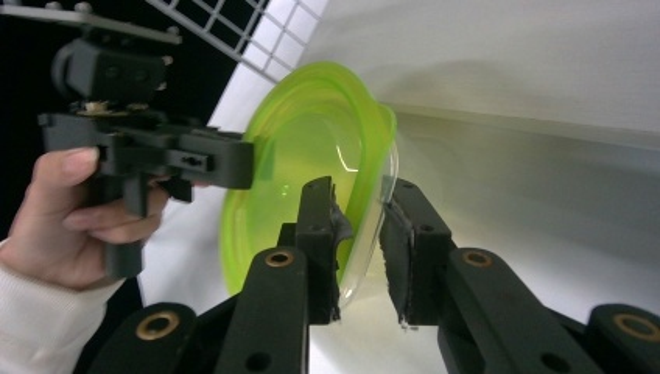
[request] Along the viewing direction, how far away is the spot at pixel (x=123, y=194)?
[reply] 19.7 cm
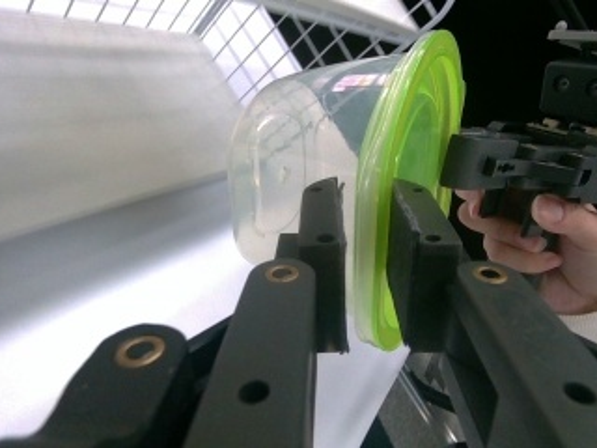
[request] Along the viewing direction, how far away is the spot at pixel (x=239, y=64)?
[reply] 48.5 cm
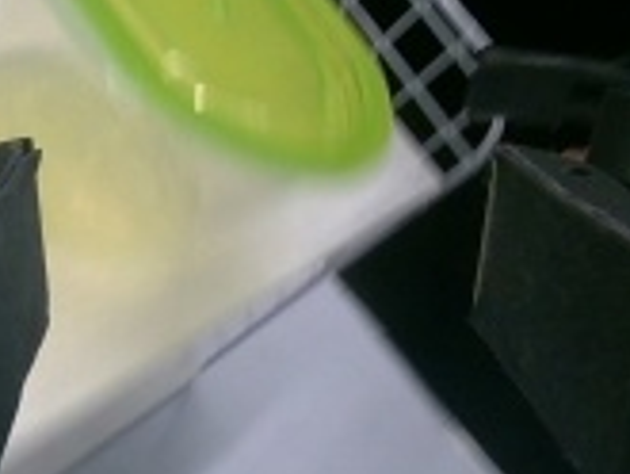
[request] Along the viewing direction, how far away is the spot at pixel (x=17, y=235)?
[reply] 9.8 cm
